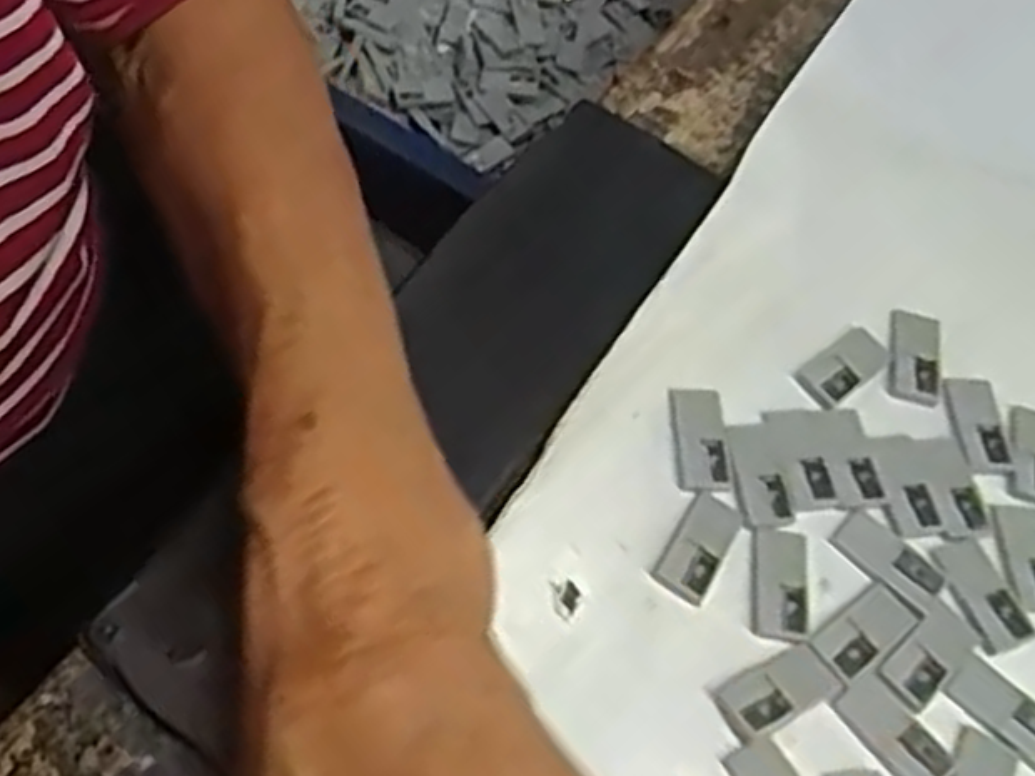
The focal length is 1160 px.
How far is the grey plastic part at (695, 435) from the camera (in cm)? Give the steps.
Edges: (693, 389), (705, 491)
True size ≈ 2.8 cm
Size in the image = √((705 − 693)² + (491 − 389)²) = 103 px
Distance = focal length × true size / size in the image = 1160 × 2.8 / 103 = 31.5 cm
